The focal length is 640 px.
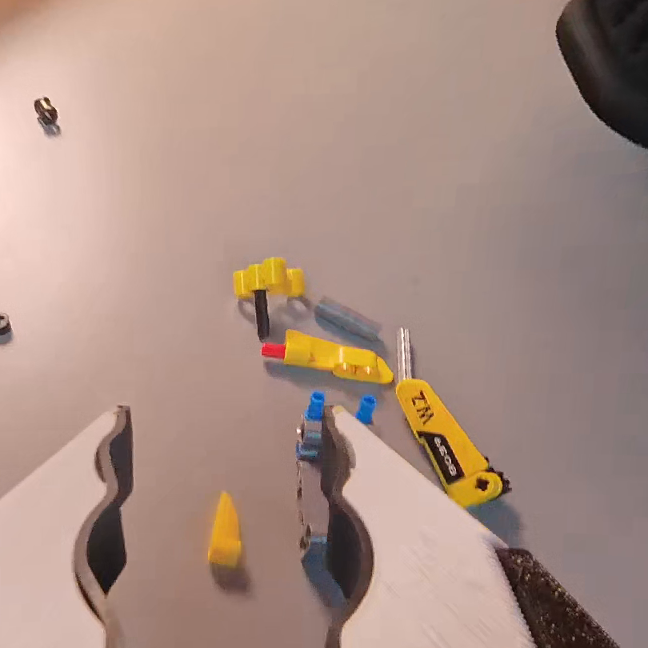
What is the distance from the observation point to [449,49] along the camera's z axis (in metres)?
0.38

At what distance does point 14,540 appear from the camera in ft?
0.28

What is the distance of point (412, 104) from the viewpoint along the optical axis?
1.109 feet

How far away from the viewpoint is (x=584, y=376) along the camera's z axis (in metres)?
0.25

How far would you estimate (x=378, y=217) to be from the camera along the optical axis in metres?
0.28

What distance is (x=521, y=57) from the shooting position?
385 mm

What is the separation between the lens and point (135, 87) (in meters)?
0.30

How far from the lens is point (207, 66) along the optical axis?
0.32 meters

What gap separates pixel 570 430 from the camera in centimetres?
23.5
